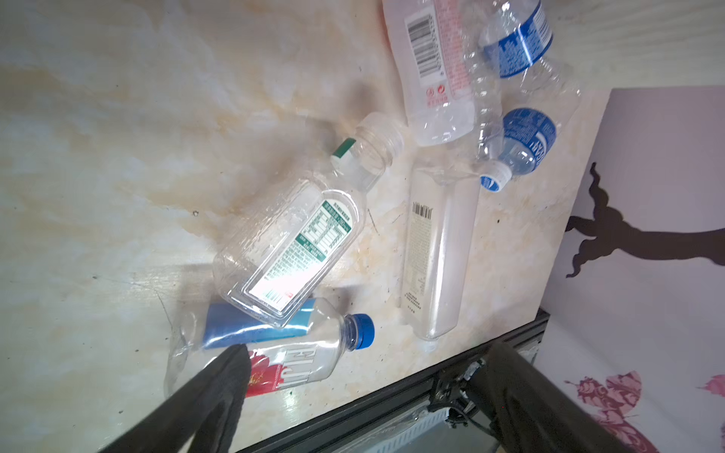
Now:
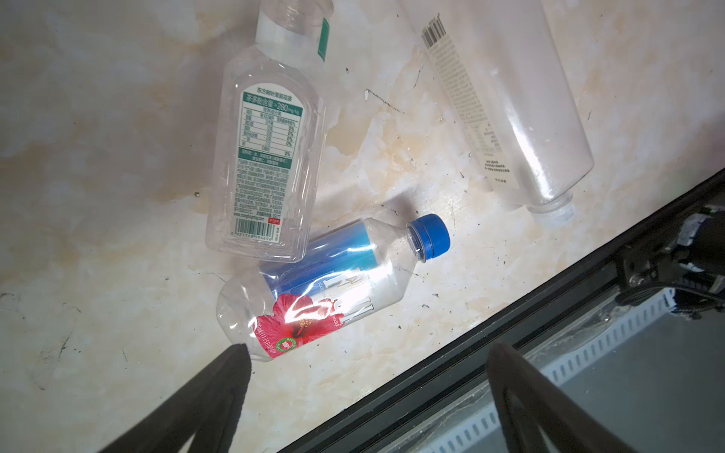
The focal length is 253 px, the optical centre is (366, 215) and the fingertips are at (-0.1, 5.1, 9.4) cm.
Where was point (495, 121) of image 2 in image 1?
[429, 281]
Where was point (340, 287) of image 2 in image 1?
[295, 357]
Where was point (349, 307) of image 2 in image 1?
[291, 375]
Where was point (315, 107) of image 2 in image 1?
[357, 229]
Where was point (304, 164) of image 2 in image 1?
[330, 263]
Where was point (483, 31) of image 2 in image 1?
[449, 233]
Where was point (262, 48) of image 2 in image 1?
[339, 168]
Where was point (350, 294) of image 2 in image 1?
[298, 365]
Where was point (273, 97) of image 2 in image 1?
[339, 213]
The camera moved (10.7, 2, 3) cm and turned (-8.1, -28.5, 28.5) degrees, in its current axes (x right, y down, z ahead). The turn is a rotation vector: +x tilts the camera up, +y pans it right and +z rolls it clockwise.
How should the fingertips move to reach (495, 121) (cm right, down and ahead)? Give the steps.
Same point in image 1: (429, 281)
Lens distortion: small
With the camera's turn undone = (429, 281) rotated by (8.1, 28.5, -28.5) degrees = (615, 173)
Parallax in x = 615 - 495 = 120 px
Pixels from centre = 615 - 366 = 249 px
Depth = (focal length * move right - pixels from centre * move ahead) / parallax = (253 * 10.7 - 249 * 3) / 120 = (2707.1 - 747) / 120 = 1960.1 / 120 = 16.3 cm
Right of the camera ~ 8.3 cm
Down from the camera ~ -5.7 cm
Offset = (right, down, depth) - fingertips = (8.3, -5.7, 16.3) - (-0.1, 5.1, 9.4) = (8.4, -10.8, 6.9) cm
Between the fingers? no
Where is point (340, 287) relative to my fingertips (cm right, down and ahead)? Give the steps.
Same point in image 1: (295, 357)
Lens distortion: small
With the camera's turn undone = (295, 357) rotated by (8.1, 28.5, -28.5) degrees = (486, 305)
Parallax in x = 486 - 340 = 146 px
Pixels from centre = 486 - 366 = 120 px
Depth = (focal length * move right - pixels from centre * move ahead) / parallax = (253 * 10.7 - 120 * 3) / 146 = (2707.1 - 360) / 146 = 2347.1 / 146 = 16.1 cm
Right of the camera ~ -1.7 cm
Down from the camera ~ 4.3 cm
Offset = (right, down, depth) - fingertips = (-1.7, 4.3, 16.1) - (-0.1, 5.1, 9.4) = (-1.6, -0.8, 6.7) cm
Between the fingers? no
